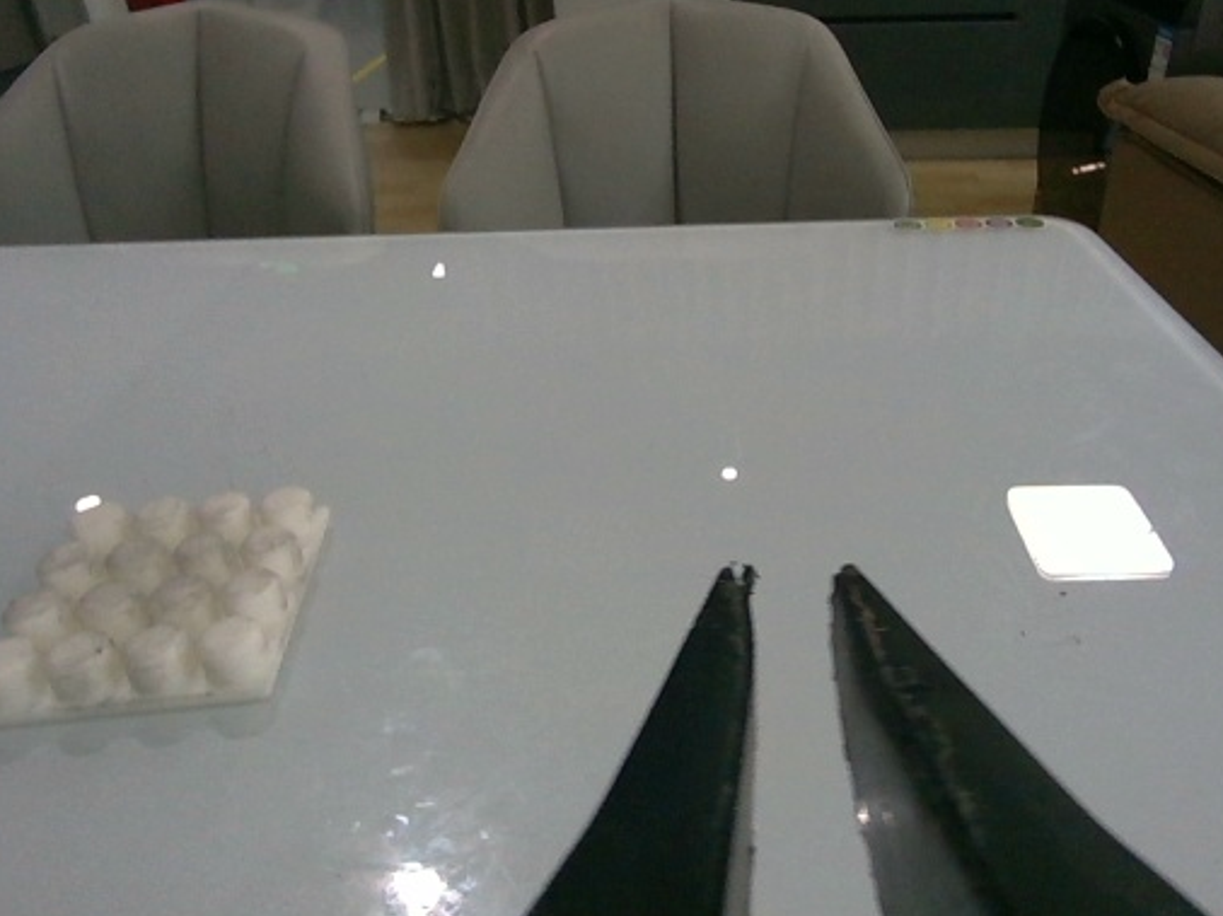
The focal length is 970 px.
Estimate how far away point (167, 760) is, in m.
0.389
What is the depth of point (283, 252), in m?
0.876
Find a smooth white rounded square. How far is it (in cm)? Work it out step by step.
Pixel: (1086, 532)
Opposite edges: (1018, 532), (1156, 532)
Size in the image = 1156 - 1018 = 138 px
Real size: about 7.2 cm
Distance = focal length * real size / size in the image = 970 * 7.2 / 138 = 50.6 cm
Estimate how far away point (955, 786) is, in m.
0.067
